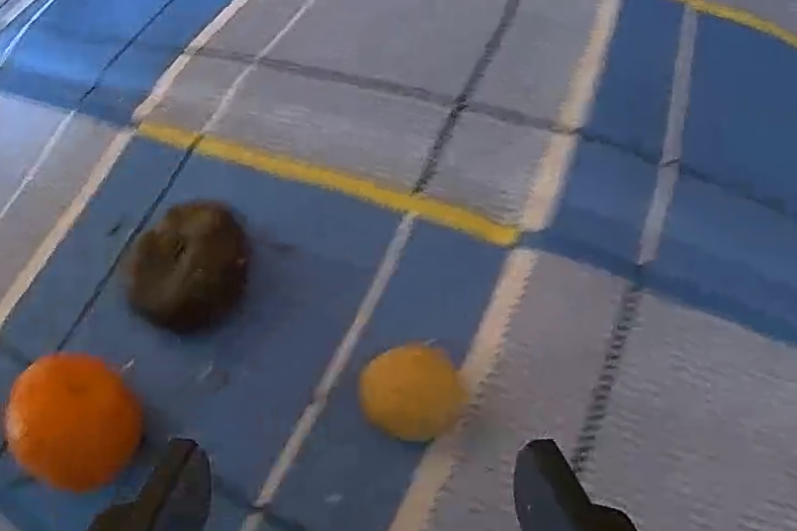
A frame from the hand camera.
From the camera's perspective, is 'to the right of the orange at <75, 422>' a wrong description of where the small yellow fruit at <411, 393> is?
No.
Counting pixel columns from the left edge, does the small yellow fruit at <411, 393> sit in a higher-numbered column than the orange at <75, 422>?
Yes.
